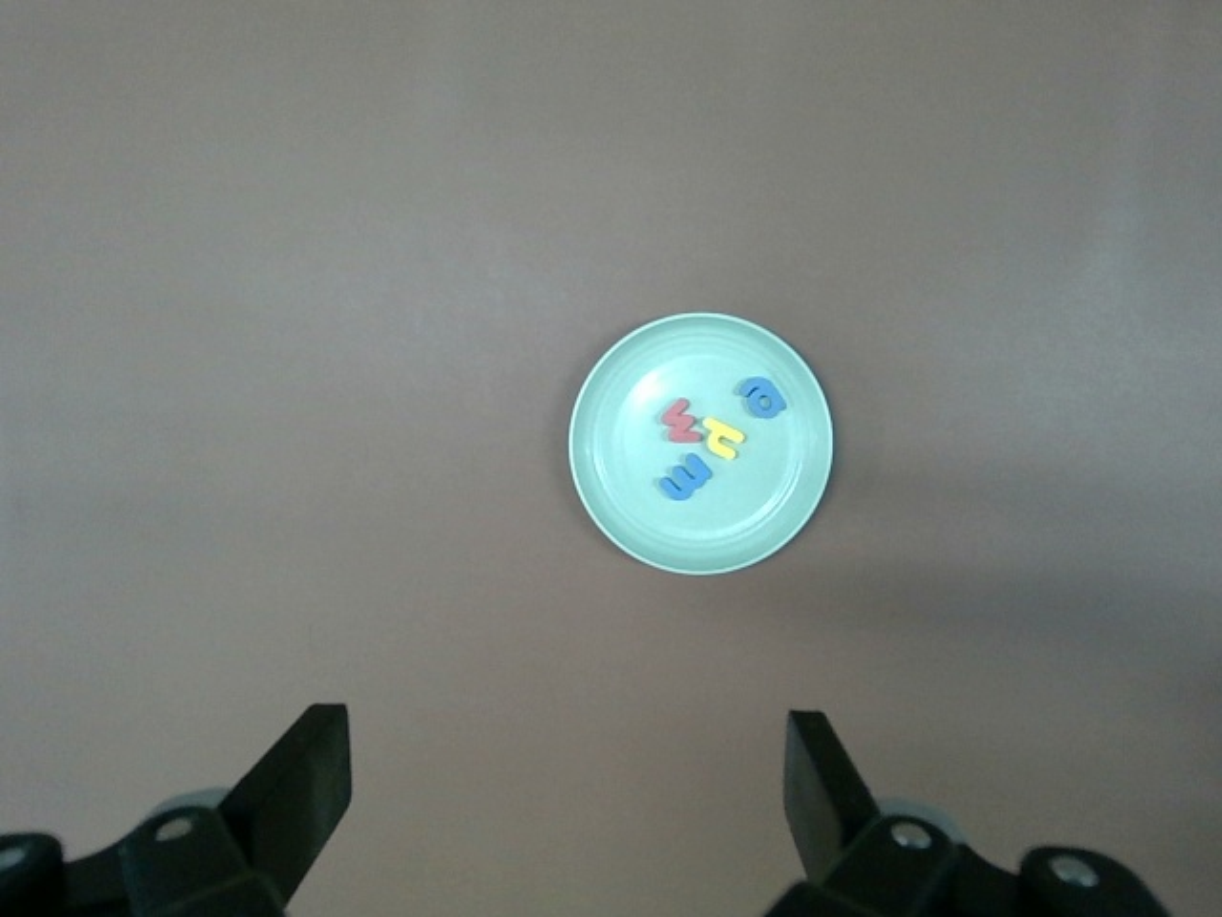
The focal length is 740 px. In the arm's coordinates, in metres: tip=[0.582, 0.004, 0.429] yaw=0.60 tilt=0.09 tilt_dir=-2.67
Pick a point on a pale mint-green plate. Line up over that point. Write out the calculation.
Pale mint-green plate: pixel (715, 362)
Where the gripper would land: (650, 502)
Gap right in the image ≈ 0.052 m
Gap up in the image ≈ 0.109 m
Image right, in the arm's axes = (cos(yaw), sin(yaw)) = (cos(0.60), sin(0.60)) = (0.825, 0.565)
Image up, in the arm's axes = (-sin(yaw), cos(yaw)) = (-0.565, 0.825)
Move = gap right * image right + gap up * image up = 0.052 * (0.825, 0.565) + 0.109 * (-0.565, 0.825) = (-0.019, 0.119) m
Goal = tip + move = (0.582, 0.004) + (-0.019, 0.119) = (0.563, 0.123) m
Distance to move = sqrt((-0.019)^2 + 0.119^2) = 0.121 m
Lined up before moving (within 0.02 m)? 0.121 >= 0.02, so no
